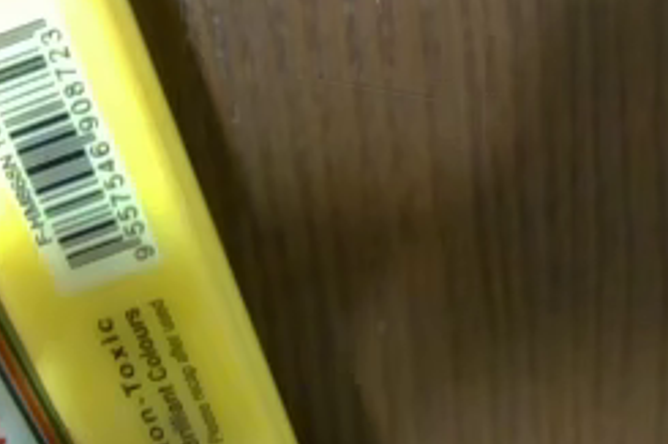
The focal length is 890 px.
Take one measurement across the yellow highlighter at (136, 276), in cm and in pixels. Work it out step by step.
Real span ≈ 2.4 cm
Opposite edges: (15, 323), (218, 245)
Apparent span = √((218 − 15)² + (323 − 245)²) = 217 px
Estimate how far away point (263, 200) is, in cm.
11.1
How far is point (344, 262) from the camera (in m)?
0.115
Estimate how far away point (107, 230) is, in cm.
9.4
